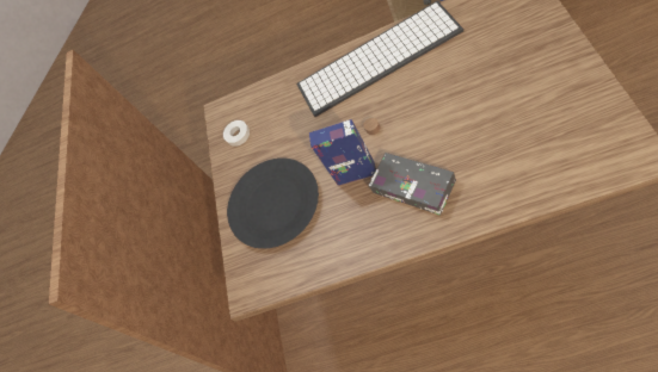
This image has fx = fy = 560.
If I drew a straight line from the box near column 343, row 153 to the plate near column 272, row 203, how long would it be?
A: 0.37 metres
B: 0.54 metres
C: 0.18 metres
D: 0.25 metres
D
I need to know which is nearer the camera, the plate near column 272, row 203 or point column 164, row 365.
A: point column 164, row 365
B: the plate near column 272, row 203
B
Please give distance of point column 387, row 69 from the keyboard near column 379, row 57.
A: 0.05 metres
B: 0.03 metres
A
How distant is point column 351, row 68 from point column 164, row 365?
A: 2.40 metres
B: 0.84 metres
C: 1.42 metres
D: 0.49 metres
C
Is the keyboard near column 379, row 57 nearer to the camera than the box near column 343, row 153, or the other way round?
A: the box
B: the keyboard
A
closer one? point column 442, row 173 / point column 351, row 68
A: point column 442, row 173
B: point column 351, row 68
A
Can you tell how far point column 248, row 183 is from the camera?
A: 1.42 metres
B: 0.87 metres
A
